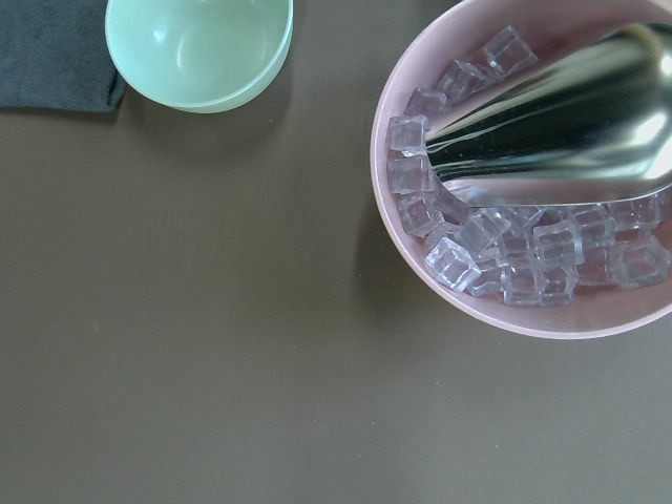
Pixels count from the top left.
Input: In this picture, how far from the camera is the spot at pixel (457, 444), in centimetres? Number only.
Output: 34.3
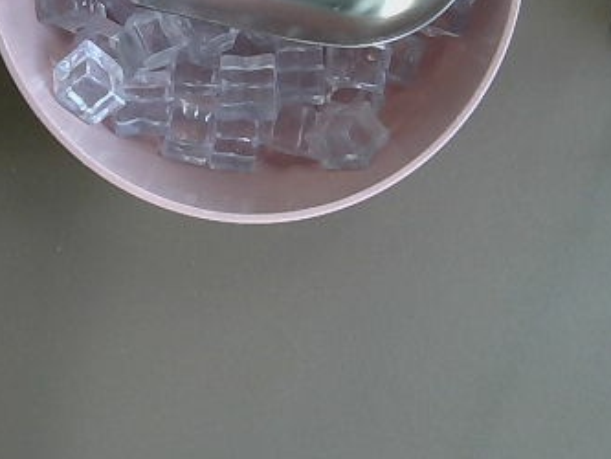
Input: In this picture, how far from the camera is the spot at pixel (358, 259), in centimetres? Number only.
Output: 42.2
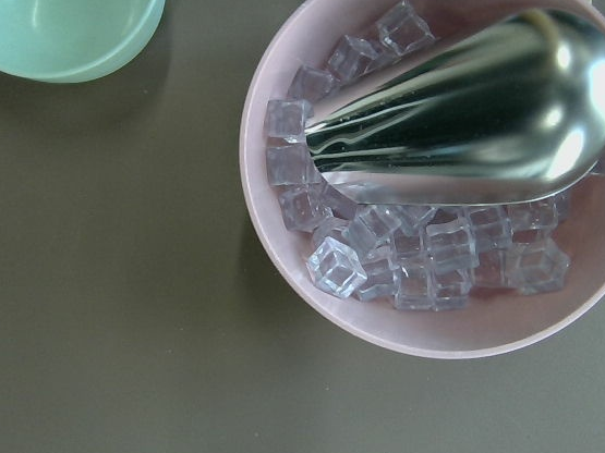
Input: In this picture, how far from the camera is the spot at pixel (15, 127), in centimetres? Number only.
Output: 35.1
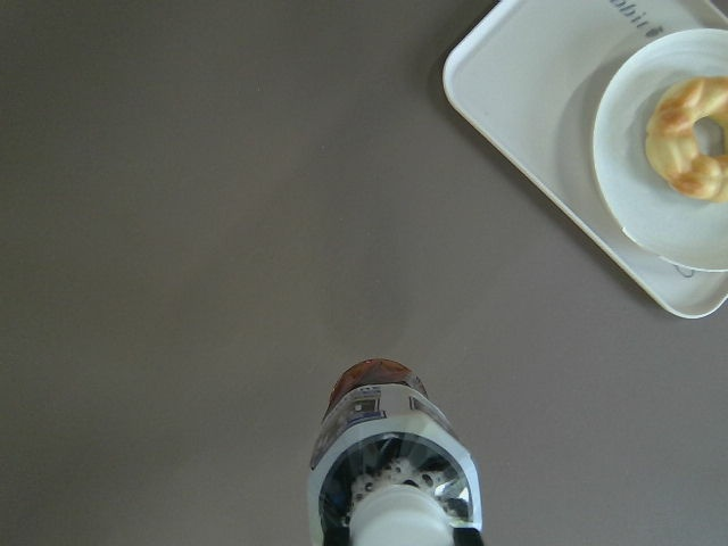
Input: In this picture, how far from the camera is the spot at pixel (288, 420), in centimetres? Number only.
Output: 45.2
